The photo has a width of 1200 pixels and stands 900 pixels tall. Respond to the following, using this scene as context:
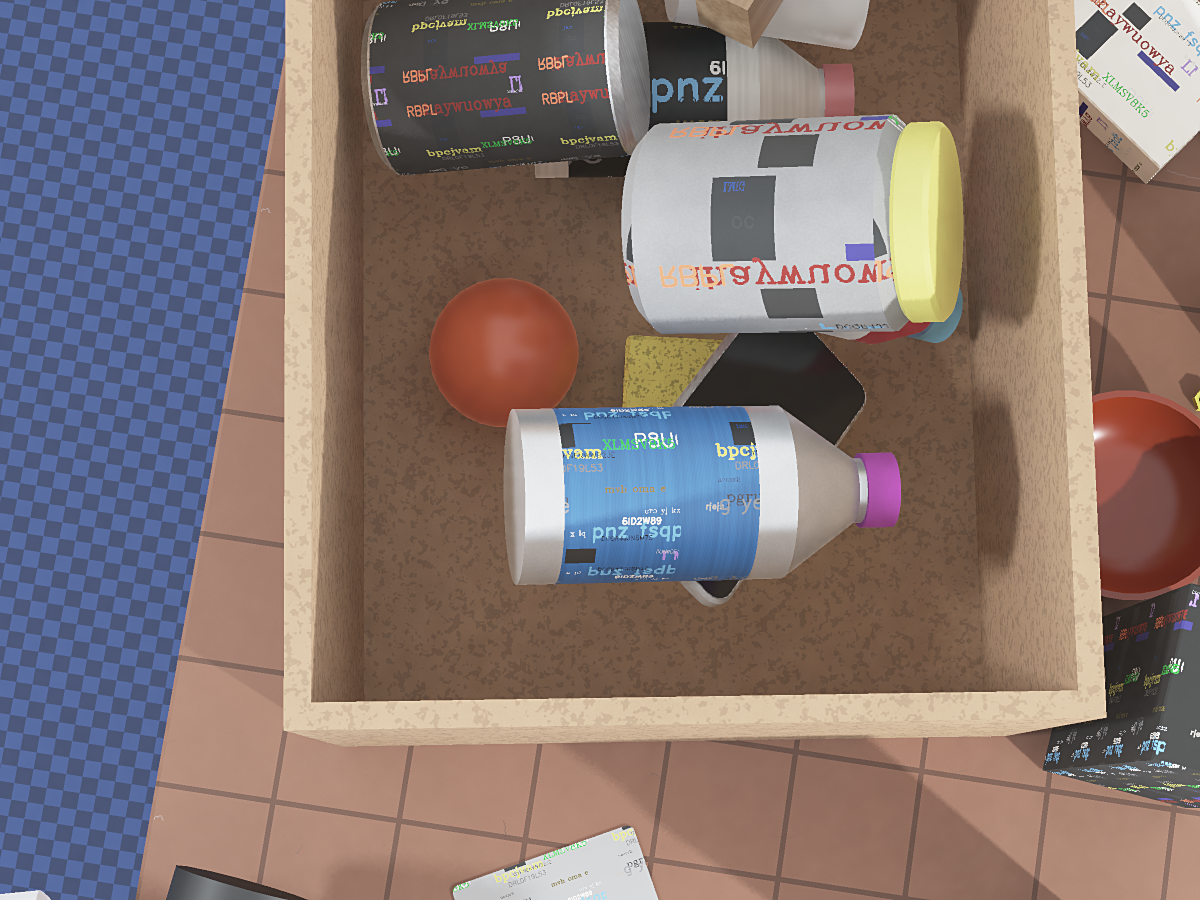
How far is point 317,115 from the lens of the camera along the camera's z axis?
954 millimetres

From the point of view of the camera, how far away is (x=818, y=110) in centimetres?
111.3

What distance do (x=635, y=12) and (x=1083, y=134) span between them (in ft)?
0.794

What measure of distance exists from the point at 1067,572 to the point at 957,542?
21.0 centimetres

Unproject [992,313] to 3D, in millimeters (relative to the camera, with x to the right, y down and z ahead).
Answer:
(171, -60, 1079)

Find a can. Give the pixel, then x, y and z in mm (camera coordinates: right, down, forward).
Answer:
(504, 82), at (-39, -151, 1016)

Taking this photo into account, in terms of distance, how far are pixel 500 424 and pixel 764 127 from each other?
0.207 meters

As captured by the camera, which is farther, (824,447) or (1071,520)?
(824,447)

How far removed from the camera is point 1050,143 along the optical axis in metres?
0.940

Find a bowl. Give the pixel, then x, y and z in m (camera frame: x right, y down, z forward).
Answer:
(1146, 494), at (0.250, 0.020, 1.132)

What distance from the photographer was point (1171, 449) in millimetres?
1130

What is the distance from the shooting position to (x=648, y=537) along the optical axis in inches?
37.26

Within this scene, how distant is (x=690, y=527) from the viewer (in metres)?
0.947

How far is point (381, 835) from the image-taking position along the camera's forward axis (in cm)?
111.2

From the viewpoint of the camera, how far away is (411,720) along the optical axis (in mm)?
901

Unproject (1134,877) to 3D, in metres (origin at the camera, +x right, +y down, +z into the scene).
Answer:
(0.240, 0.192, 1.111)

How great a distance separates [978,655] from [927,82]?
0.269 metres

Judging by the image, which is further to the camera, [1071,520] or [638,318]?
[638,318]

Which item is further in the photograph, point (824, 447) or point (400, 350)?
point (400, 350)
